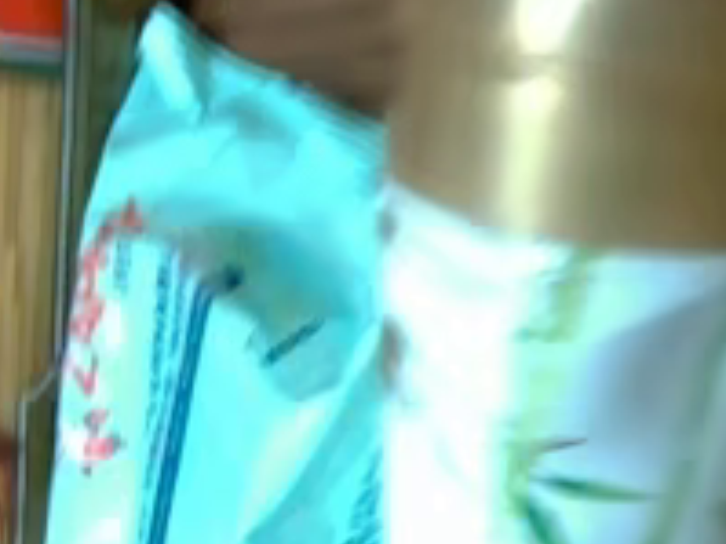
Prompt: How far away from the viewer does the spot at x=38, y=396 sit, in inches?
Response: 8.3 in

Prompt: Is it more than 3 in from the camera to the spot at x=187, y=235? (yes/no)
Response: Yes

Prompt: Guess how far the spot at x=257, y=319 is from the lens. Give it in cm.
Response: 16.7 cm

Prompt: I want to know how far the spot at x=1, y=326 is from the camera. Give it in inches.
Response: 8.1 in

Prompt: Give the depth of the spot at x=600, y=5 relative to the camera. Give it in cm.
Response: 11.3 cm

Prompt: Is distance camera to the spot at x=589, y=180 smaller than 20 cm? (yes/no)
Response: Yes

